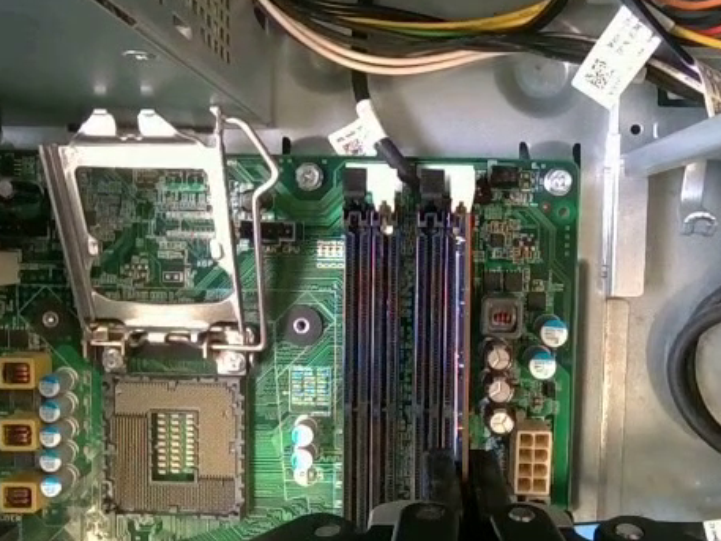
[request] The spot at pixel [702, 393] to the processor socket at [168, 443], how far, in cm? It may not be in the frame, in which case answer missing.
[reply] 16.9 cm
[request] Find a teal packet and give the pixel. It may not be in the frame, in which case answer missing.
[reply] missing
